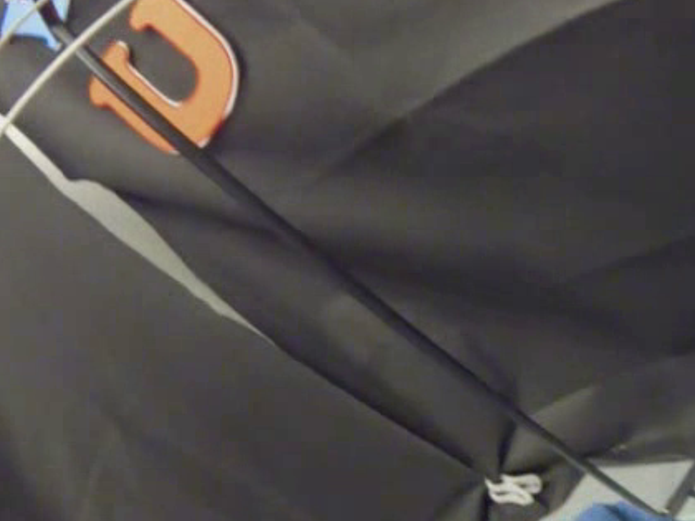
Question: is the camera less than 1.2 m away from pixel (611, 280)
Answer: yes

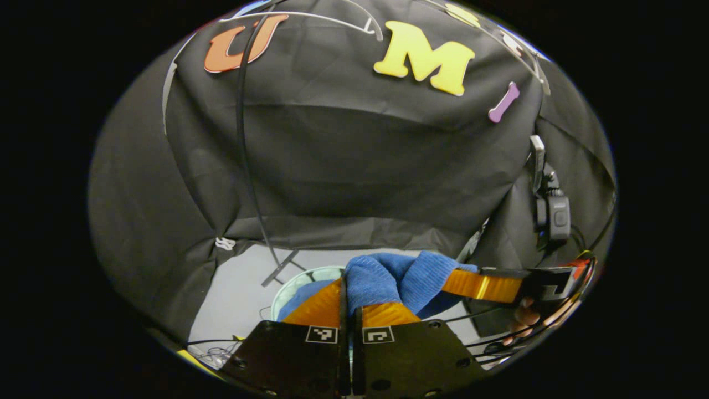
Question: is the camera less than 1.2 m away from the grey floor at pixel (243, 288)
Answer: yes

